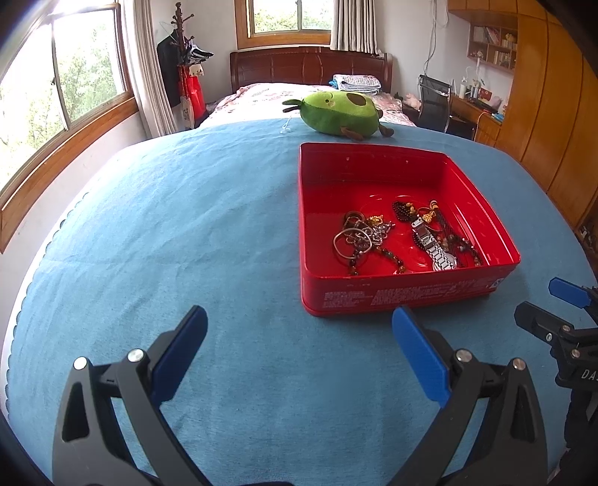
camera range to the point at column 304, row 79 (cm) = 207
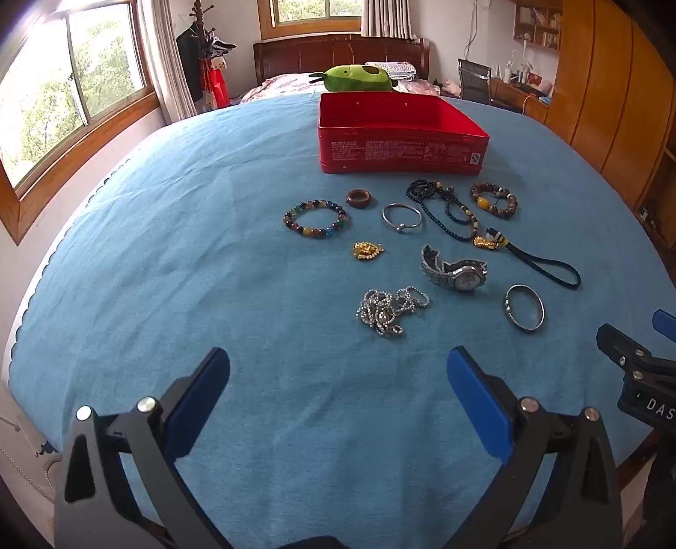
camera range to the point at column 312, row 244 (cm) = 27
